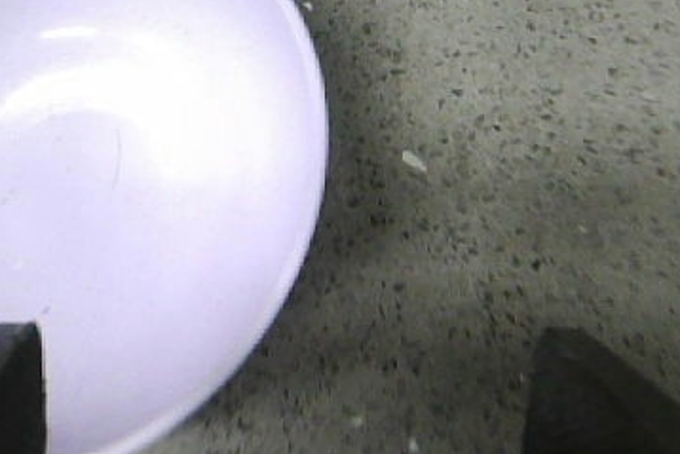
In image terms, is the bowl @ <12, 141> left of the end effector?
Yes.
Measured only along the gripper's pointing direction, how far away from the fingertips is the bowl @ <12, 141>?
13.0 centimeters.
